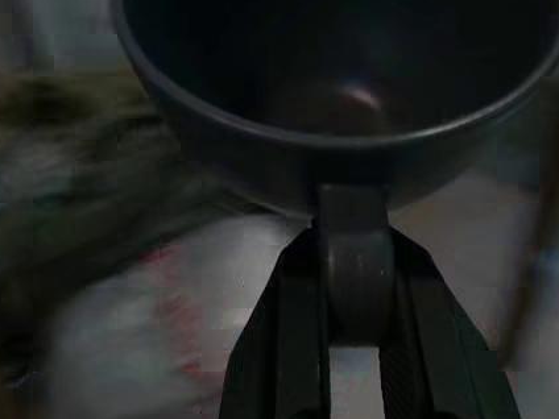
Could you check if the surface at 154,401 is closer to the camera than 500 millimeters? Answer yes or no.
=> no
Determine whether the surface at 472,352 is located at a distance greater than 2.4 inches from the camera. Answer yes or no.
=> yes
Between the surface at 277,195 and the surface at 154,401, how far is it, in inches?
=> My estimate is 28.8 inches.
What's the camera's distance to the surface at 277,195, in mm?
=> Looks like 116 millimeters.
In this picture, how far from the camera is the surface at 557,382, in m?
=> 0.859 meters, roughly.
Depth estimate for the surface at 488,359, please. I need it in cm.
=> That's 8.6 centimeters.
